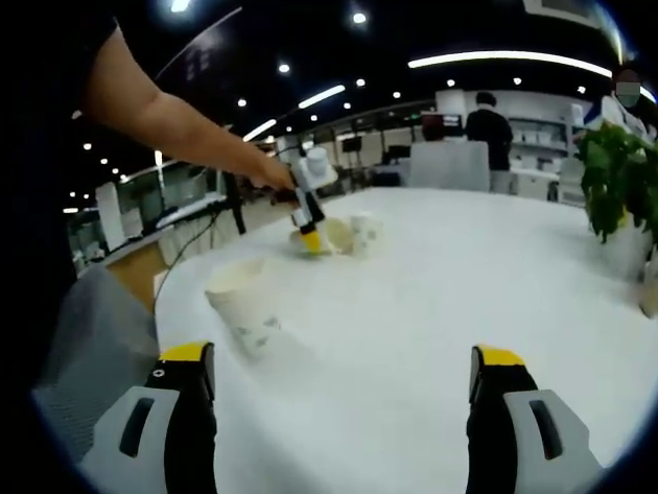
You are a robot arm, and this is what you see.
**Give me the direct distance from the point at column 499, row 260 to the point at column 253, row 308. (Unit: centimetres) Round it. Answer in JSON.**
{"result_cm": 40}

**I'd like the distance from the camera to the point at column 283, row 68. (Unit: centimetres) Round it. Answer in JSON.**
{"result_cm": 248}

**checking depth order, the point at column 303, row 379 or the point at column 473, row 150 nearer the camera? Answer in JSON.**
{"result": "point at column 303, row 379"}

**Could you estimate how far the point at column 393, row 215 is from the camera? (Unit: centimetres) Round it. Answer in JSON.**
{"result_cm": 67}

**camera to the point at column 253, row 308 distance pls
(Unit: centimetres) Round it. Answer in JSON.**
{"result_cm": 20}

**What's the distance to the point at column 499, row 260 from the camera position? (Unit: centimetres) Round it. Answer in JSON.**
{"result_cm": 31}

